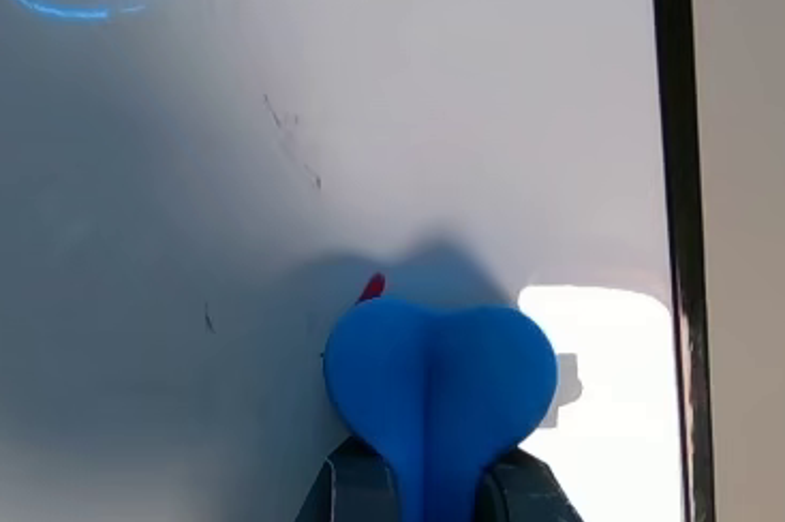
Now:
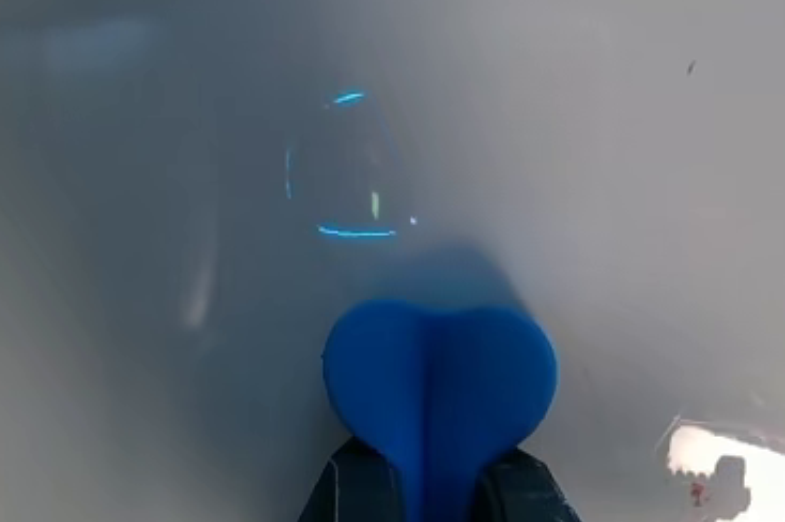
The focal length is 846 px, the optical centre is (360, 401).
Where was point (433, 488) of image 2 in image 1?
moved
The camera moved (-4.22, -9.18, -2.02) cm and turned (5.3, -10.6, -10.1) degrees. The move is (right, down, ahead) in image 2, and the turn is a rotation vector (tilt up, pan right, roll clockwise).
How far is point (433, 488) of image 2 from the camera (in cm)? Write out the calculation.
Same point in image 1: it moved, so can't triangulate
Estimated depth ≈ 10.6 cm
